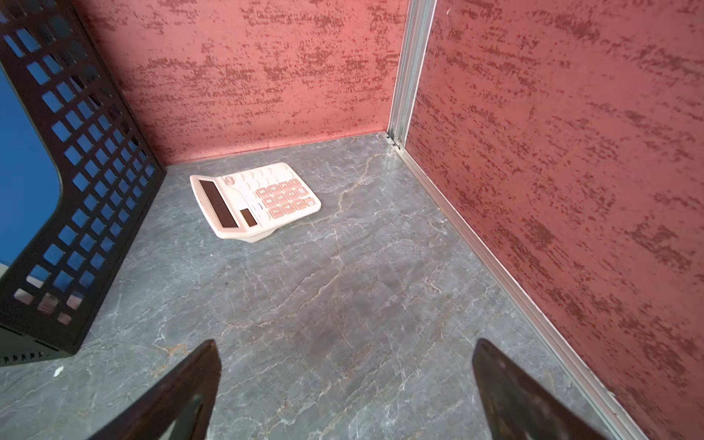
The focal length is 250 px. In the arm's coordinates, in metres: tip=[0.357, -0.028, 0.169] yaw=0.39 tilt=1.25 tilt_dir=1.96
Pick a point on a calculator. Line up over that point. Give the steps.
Calculator: at (253, 200)
Going straight down, the gripper lands at: (344, 424)
Offset right in the image: about -0.131 m
Offset up in the image: about 0.220 m
Image right, in the arm's axes = (cos(yaw), sin(yaw)) = (cos(0.39), sin(0.39)) = (0.925, 0.380)
Image up, in the arm's axes = (-sin(yaw), cos(yaw)) = (-0.380, 0.925)
Move = offset right * image right + offset up * image up = -0.131 * (0.925, 0.380) + 0.220 * (-0.380, 0.925) = (-0.205, 0.154) m
New position = tip + move = (0.357, -0.028) + (-0.205, 0.154) = (0.152, 0.126) m
Length of the move = sqrt((-0.205)^2 + 0.154^2) = 0.256 m
Lined up already (within 0.02 m)? 0.256 >= 0.02, so no
